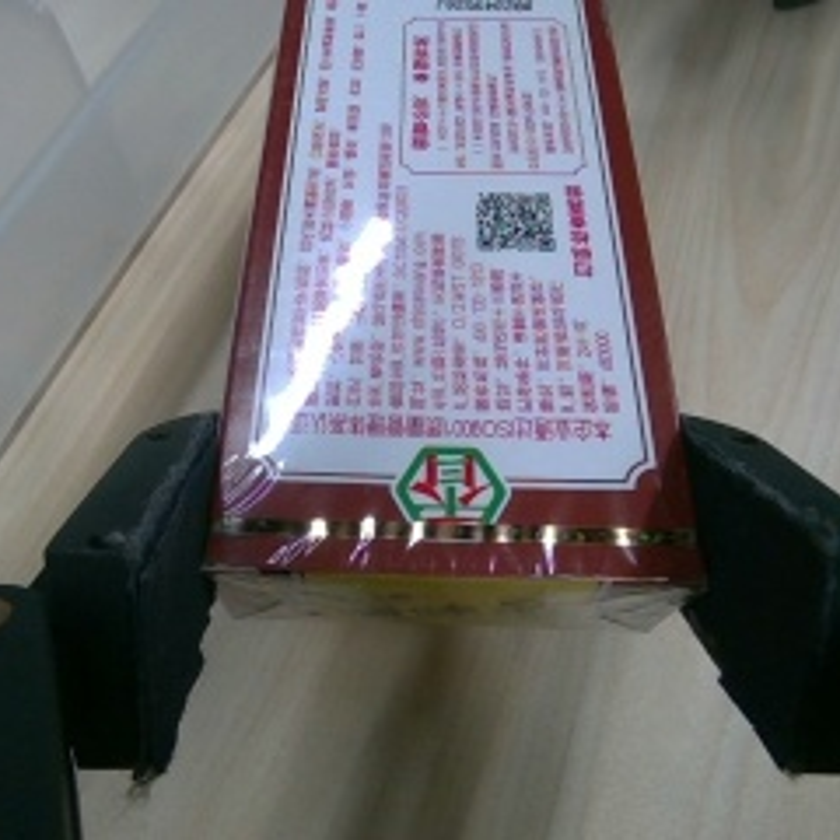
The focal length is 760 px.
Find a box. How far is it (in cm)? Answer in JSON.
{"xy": [446, 299], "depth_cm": 9.8}
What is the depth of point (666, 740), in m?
0.137
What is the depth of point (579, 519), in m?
0.086
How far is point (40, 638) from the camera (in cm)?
6.3
